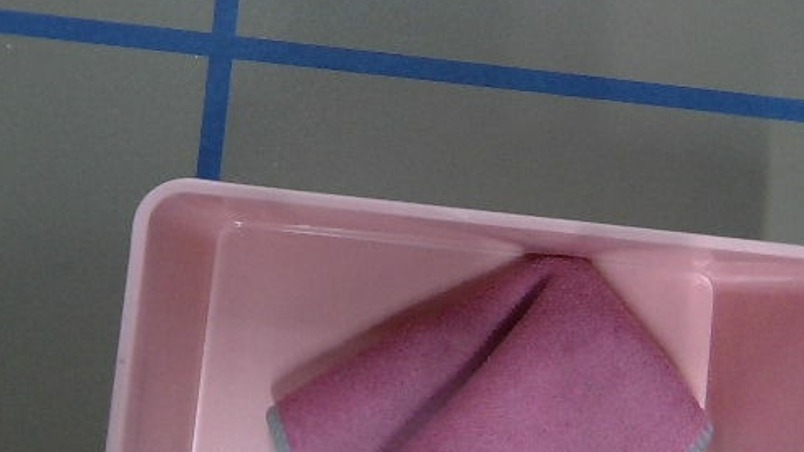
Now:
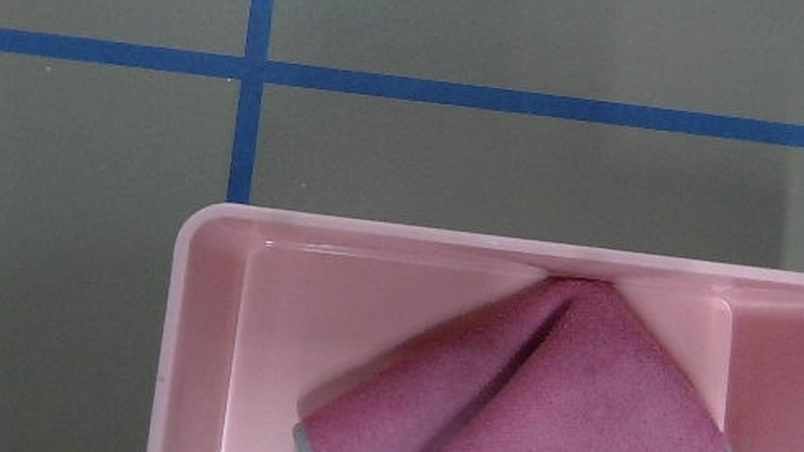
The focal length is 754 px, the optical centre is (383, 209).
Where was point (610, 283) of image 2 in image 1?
[588, 259]
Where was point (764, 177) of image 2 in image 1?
[744, 150]
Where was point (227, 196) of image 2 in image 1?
[196, 175]
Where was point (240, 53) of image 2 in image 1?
[208, 28]
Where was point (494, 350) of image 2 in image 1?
[472, 329]
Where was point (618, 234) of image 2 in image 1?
[597, 210]
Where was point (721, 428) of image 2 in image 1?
[702, 404]
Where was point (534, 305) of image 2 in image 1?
[511, 283]
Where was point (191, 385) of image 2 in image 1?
[156, 368]
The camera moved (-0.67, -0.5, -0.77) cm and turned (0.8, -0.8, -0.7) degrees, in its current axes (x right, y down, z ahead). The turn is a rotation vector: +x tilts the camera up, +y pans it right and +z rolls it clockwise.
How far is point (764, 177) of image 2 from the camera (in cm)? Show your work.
In image 1: (744, 150)
Lens distortion: small
Without the rotation = (744, 150) rotated by (-0.8, 0.8, 0.7) degrees = (757, 165)
Parallax in y = 165 - 177 = -12 px
Pixels from centre = 165 - 209 = -44 px
Depth = (focal length * move down - pixels from centre * move ahead) / parallax = (754 * (-0.5) - (-44) * (-0.77)) / (-12) = (-377 - 33.88) / (-12) = -410.88 / (-12) = 34.2 cm
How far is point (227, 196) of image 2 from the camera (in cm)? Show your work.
In image 1: (196, 175)
Lens distortion: small
Without the rotation = (196, 175) rotated by (-0.8, 0.8, 0.7) degrees = (208, 183)
Parallax in x = 208 - 227 = -19 px
Pixels from centre = 208 - 383 = -175 px
Depth = (focal length * move right - pixels from centre * move ahead) / parallax = (754 * (-0.67) - (-175) * (-0.77)) / (-19) = (-505.18 - 134.75) / (-19) = -639.93 / (-19) = 33.7 cm
